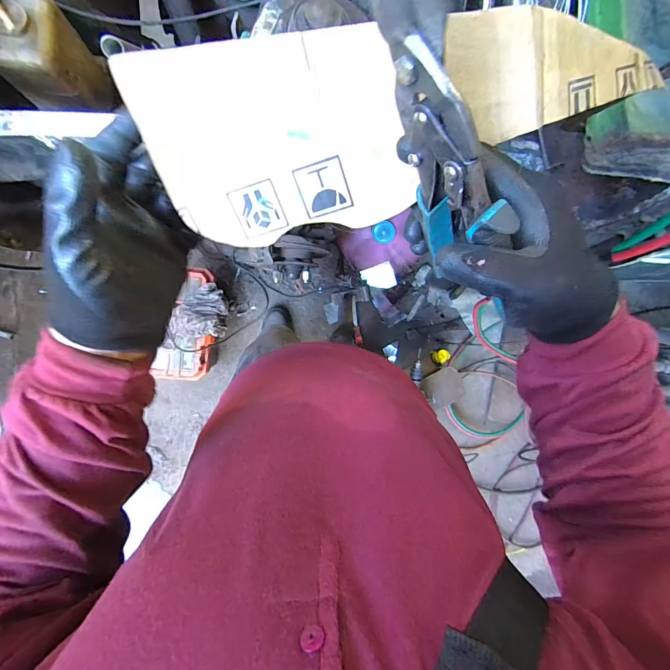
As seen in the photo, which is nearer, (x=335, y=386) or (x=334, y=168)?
(x=334, y=168)

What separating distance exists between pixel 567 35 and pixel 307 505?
34.1 cm

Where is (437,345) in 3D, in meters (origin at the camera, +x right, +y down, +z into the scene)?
(0.436, 0.038, 1.435)

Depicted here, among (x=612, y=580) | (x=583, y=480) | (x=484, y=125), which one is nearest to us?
(x=484, y=125)

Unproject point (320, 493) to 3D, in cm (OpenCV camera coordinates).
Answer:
(-0.9, 11.4, 25.8)

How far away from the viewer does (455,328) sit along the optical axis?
144.4 centimetres

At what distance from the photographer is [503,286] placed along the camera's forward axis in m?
0.192

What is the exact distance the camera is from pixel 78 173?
0.193 m

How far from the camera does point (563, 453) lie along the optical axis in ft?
0.935

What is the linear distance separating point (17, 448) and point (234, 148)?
0.260 metres

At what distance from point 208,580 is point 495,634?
15.3 cm

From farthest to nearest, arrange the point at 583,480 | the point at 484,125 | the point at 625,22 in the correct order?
1. the point at 625,22
2. the point at 583,480
3. the point at 484,125

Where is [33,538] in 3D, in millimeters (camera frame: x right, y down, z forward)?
(-216, 146, 271)

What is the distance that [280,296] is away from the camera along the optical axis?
143.3cm

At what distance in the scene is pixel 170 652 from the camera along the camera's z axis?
0.170 m

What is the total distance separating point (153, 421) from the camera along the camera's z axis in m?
1.460

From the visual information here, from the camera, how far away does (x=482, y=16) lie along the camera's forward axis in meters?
0.181

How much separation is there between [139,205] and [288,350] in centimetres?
32.7

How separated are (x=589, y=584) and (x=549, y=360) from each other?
0.166 meters

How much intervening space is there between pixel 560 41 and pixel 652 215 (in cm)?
40.1

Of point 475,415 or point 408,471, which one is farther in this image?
point 475,415

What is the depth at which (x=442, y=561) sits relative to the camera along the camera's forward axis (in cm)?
21.2
